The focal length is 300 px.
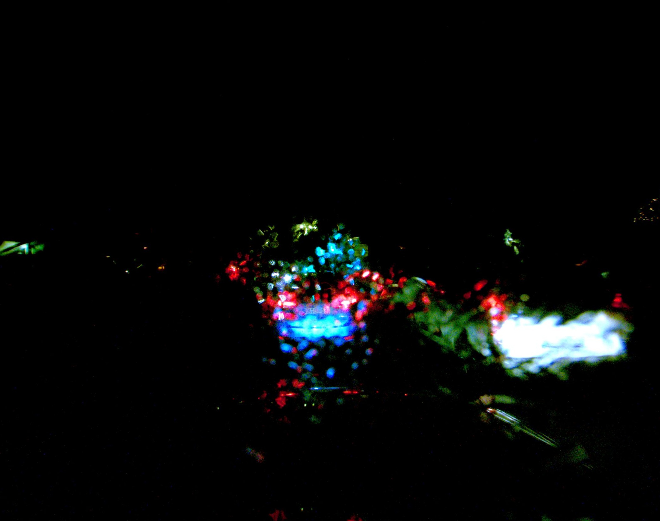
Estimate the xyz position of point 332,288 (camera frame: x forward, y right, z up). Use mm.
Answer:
(5419, 41, -493)

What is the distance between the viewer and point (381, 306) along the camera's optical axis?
1502 centimetres

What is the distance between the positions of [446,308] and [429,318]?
0.95 meters

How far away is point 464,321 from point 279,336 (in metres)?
2.99

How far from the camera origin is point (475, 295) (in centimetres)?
395

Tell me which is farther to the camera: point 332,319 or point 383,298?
point 383,298

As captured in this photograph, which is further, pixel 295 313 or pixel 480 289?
pixel 295 313

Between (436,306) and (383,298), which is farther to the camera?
(383,298)

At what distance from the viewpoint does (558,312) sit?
3541 mm

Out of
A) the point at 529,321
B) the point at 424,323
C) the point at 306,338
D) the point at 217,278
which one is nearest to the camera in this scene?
the point at 529,321

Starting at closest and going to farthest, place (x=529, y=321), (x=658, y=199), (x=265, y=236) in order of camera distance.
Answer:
(x=529, y=321) < (x=265, y=236) < (x=658, y=199)

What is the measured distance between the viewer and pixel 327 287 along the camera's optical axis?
5363 millimetres

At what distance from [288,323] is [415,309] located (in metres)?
3.08

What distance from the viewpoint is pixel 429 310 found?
5.82 metres

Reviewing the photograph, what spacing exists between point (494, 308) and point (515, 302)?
0.75 feet

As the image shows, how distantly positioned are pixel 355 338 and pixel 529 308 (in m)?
2.72

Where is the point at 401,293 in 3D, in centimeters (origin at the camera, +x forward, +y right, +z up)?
(1512, 360, -160)

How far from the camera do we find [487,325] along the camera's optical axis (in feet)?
11.9

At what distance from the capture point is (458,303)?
430 cm

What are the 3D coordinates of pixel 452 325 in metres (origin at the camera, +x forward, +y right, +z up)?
(4.75, 1.94, -1.01)

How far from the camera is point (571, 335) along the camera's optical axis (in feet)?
11.6

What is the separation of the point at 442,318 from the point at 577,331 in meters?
1.84

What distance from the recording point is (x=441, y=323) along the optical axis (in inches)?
203
